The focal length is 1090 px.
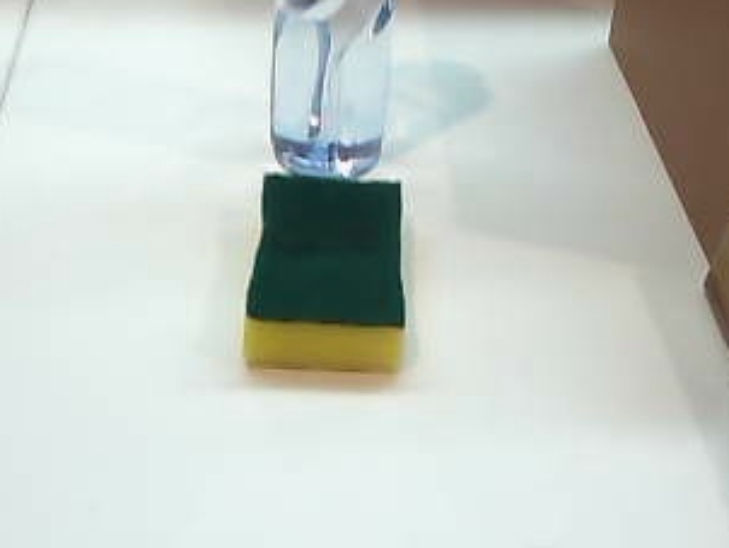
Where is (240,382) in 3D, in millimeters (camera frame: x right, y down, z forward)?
(-54, 47, 482)

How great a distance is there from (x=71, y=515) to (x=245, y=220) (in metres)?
0.186

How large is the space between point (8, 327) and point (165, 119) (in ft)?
0.576

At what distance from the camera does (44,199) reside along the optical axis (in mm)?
567

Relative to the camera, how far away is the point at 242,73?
66.9cm

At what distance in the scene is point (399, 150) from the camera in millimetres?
616

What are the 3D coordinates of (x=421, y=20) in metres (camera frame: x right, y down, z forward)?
(0.039, -0.172, 0.733)

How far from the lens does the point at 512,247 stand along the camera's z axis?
0.560 metres

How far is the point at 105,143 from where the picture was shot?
0.606 m

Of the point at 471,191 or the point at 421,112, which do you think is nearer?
the point at 471,191

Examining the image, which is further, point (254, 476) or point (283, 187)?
point (283, 187)

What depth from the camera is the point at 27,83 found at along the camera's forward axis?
25.41 inches

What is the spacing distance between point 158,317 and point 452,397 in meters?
0.140

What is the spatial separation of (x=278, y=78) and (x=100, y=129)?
0.117 m

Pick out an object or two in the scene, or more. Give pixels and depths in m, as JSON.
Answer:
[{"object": "yellow sponge", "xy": [324, 274], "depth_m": 0.496}]

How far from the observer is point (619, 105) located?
0.667m

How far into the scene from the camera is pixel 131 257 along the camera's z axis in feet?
1.767

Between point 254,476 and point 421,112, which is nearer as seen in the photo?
point 254,476
